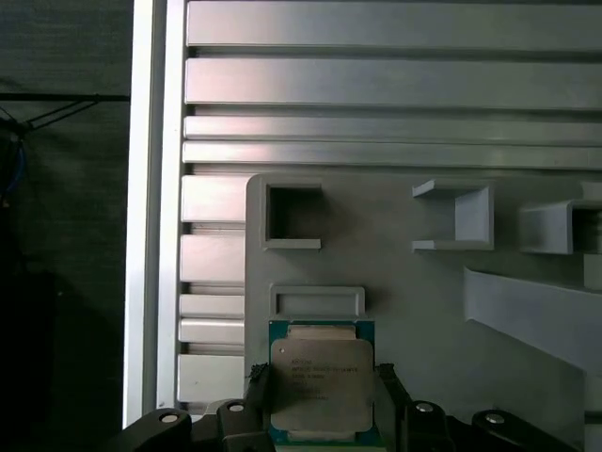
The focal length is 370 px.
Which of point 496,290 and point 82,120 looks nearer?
point 496,290

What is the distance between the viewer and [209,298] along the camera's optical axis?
0.249 metres

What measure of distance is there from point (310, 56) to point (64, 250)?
1.121m

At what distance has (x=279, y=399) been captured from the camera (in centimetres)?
15.2

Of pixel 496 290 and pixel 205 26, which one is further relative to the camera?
pixel 205 26

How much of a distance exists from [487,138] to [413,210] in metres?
0.071

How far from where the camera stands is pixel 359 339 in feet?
0.503

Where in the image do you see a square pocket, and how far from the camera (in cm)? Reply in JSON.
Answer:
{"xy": [291, 215], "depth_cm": 24.1}

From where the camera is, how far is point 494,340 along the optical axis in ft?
0.779

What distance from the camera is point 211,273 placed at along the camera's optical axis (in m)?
0.249

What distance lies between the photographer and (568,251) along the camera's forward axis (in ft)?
0.653

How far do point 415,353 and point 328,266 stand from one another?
7.8 centimetres

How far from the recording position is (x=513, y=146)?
246 mm

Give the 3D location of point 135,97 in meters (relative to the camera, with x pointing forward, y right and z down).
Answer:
(0.252, -0.111, -0.090)

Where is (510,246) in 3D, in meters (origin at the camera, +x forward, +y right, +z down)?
(0.239, 0.136, 0.011)

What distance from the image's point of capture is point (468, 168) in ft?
0.810

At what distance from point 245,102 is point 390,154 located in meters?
0.103
